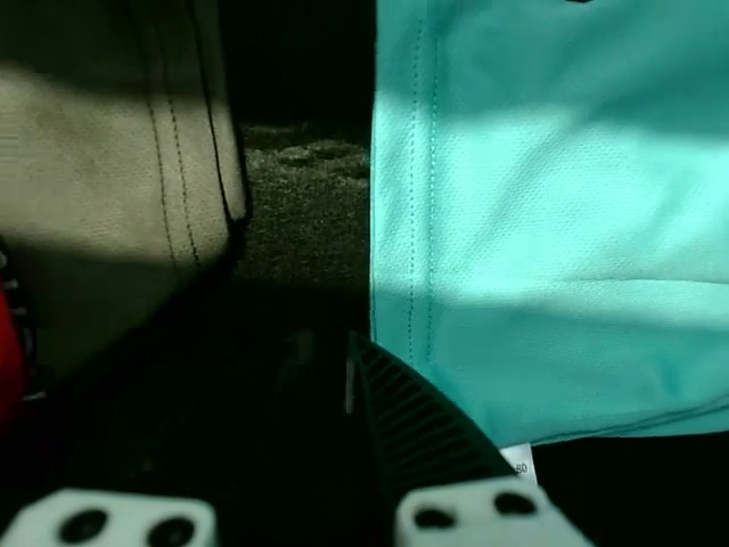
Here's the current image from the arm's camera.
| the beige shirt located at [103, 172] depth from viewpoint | 148 mm |
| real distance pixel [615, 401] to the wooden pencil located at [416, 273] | can't see any wooden pencil |
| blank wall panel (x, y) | blank wall panel not found |
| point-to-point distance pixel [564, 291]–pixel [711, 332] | 50 mm |
